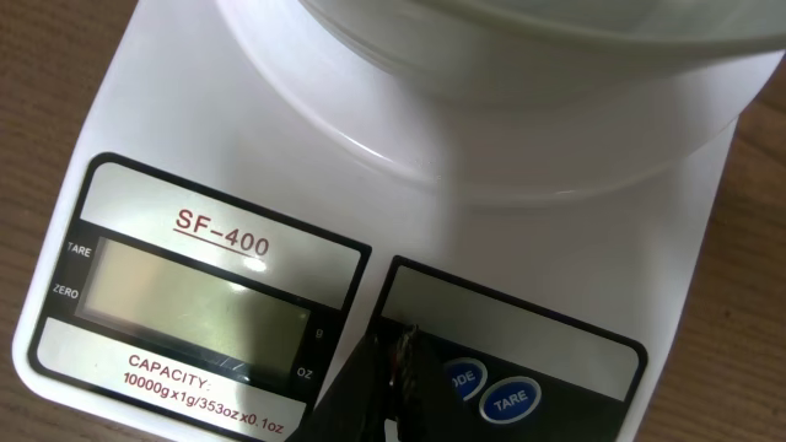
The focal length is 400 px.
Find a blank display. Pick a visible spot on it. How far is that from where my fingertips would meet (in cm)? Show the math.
Where the fingertips would meet: at (392, 363), depth ≈ 9.5 cm
Blank display: at (198, 295), depth ≈ 9.4 cm
Forward = object depth - fingertip depth = 9.4 - 9.5 = -0.1 cm
Right of the fingertips ≈ -4.6 cm
Down from the fingertips ≈ -1.6 cm
Distance = √(forward² + right² + down²) = √((-0.1)² + (-4.6)² + (-1.6)²) = 4.9 cm
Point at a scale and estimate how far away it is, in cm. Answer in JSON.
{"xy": [161, 147], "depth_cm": 9.2}
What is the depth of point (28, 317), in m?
0.09
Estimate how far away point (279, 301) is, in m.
0.10
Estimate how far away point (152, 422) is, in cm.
9.5
